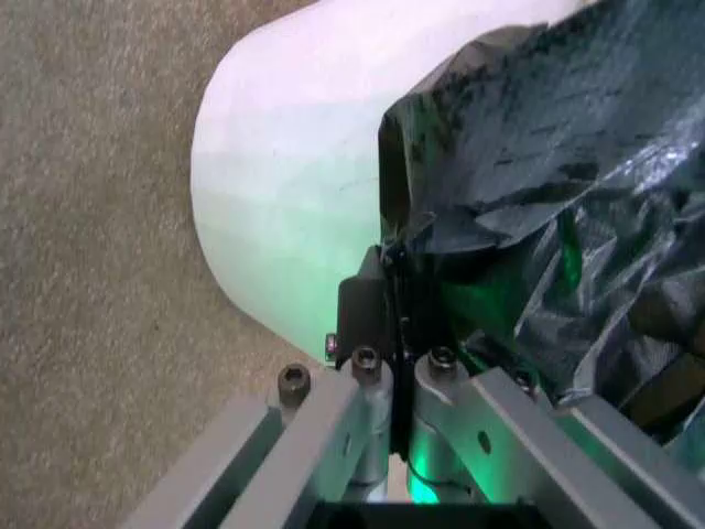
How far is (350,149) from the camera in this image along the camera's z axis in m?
0.17

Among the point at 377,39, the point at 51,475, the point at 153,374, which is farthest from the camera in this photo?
the point at 153,374

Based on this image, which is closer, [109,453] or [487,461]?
[487,461]

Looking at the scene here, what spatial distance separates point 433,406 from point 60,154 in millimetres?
234

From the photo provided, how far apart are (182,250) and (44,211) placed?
85mm

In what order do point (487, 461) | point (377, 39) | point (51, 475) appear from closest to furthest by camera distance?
point (487, 461), point (377, 39), point (51, 475)

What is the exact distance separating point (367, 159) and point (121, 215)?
174 mm

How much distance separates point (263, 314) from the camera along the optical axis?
27.7 cm

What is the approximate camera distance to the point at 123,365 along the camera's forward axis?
24.7 centimetres

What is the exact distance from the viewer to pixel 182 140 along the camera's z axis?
261mm

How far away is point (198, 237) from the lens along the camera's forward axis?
28.1 cm

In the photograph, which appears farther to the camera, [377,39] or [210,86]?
[210,86]

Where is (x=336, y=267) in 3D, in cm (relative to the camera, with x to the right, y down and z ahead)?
(-0.7, 0.0, 19.3)

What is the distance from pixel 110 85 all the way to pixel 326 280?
0.543 feet

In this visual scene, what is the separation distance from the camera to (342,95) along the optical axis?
17.8 centimetres

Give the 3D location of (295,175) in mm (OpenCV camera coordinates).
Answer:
(-31, -39, 201)

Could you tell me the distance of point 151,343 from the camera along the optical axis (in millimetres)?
260

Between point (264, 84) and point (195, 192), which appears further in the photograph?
point (195, 192)

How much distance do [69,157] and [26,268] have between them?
53 mm

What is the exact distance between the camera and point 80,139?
0.694 feet

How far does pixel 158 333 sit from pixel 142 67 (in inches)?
5.48

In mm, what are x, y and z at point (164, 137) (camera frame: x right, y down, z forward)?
(-132, -70, 250)

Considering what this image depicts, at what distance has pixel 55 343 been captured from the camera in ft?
0.70
